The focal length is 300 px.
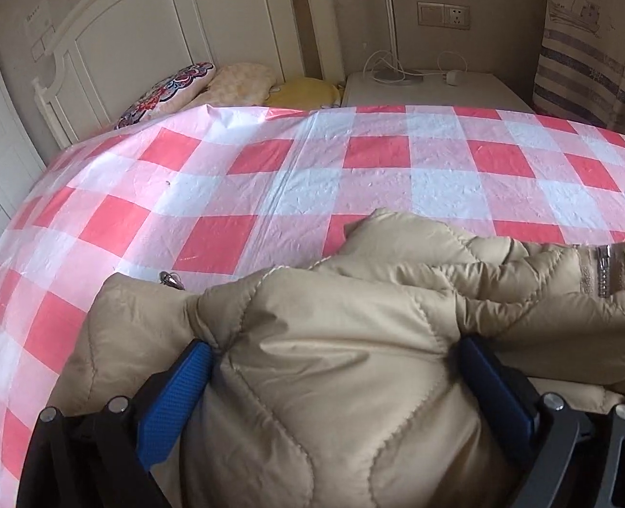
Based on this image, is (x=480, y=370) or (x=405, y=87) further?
(x=405, y=87)

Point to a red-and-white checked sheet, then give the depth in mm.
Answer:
(374, 153), 241 mm

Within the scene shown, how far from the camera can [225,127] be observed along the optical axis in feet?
1.03

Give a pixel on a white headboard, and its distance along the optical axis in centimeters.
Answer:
[240,23], 71.4 centimeters

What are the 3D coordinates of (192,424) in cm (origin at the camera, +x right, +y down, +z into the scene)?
(-4.7, 6.4, 9.3)

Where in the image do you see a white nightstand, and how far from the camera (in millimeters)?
[432, 86], 665 millimeters

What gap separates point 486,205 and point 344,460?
0.18m

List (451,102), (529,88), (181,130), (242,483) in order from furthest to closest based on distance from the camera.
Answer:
(529,88)
(451,102)
(181,130)
(242,483)

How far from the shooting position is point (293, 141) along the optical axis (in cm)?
27.7

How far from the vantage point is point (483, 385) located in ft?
0.26

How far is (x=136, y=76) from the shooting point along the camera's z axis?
0.87 metres

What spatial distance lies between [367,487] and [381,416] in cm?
2.4

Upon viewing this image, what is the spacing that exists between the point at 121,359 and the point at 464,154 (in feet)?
0.91

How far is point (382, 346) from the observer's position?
10.0 cm

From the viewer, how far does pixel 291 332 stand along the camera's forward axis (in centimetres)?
10.0

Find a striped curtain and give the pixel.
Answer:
[624, 62]

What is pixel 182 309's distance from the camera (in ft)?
0.41

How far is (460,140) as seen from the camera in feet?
0.77

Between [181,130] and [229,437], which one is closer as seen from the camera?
[229,437]

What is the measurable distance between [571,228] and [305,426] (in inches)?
8.43

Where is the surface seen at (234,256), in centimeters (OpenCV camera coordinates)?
(-5.3, 0.2, 19.8)
